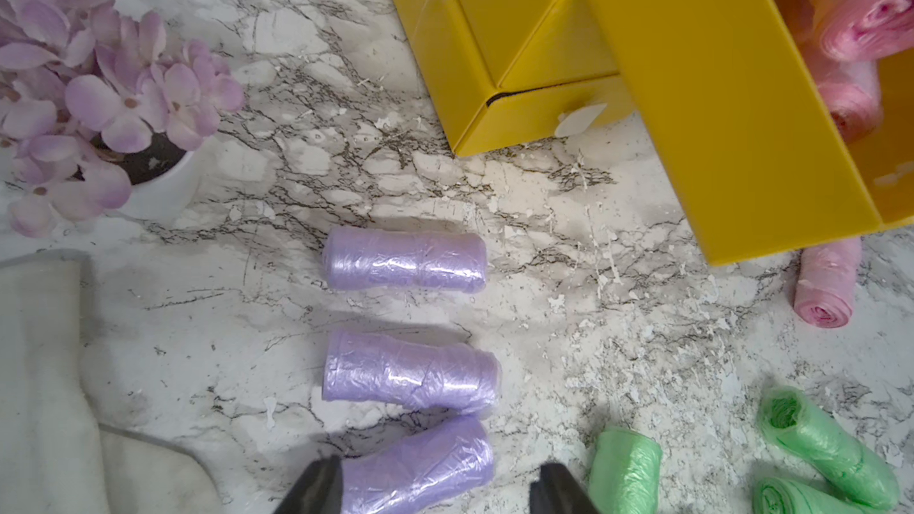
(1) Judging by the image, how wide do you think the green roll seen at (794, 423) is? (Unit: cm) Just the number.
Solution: 3.3
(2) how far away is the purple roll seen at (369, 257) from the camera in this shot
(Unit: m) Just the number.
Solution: 0.252
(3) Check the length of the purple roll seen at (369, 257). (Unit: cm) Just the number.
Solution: 10.1
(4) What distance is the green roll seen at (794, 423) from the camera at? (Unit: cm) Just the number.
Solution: 31.6
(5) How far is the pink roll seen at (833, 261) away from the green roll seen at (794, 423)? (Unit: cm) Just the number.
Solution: 15.3
